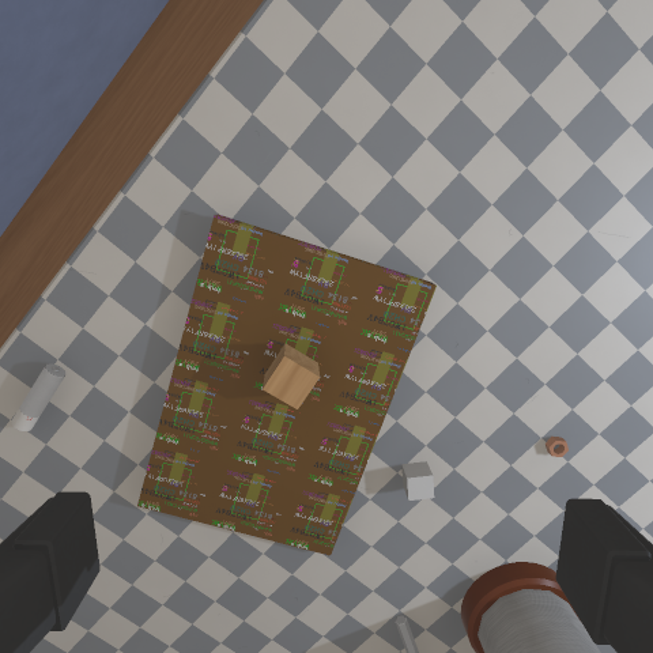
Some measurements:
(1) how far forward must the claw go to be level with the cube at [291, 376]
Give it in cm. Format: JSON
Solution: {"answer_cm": 20.8}
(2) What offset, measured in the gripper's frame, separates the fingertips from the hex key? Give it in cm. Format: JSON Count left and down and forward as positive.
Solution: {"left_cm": -6.9, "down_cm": 27.9, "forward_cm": 24.7}
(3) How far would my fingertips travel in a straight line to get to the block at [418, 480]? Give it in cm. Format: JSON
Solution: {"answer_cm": 27.7}
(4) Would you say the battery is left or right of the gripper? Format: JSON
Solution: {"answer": "left"}
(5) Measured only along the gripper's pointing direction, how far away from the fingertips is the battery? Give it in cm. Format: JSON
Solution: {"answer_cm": 22.3}
